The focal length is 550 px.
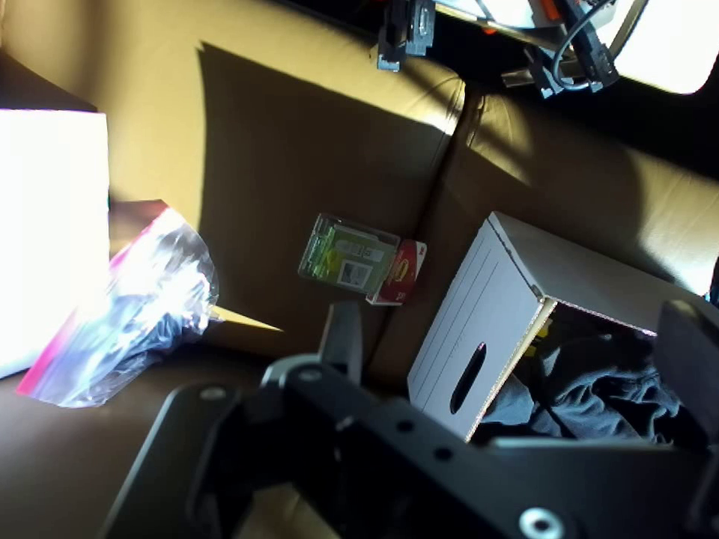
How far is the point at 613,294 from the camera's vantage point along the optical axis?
0.651 metres

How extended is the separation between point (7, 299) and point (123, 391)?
170mm

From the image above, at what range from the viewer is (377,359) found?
90.9cm

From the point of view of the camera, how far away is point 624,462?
9.0 cm

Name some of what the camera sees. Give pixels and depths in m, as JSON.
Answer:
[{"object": "blister pack", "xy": [357, 258], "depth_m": 0.788}, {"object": "cardboard box", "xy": [586, 262], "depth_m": 0.737}]

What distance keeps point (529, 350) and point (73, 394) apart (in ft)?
1.772

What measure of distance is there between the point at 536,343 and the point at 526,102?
369 mm

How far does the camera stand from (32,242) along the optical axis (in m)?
0.651

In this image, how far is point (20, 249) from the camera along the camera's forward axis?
25.28 inches

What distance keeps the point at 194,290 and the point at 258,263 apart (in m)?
0.091

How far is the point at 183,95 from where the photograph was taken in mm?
708

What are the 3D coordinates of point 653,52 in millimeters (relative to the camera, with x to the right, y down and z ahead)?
(273, -202, 488)

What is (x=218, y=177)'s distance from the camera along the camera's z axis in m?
0.737

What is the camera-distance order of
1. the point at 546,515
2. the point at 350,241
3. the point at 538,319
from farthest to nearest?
the point at 350,241
the point at 538,319
the point at 546,515

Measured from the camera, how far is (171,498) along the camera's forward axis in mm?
86

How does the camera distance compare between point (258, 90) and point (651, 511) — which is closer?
point (651, 511)

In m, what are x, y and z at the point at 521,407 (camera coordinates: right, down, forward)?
(0.195, 0.166, 0.644)

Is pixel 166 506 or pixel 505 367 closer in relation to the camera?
pixel 166 506
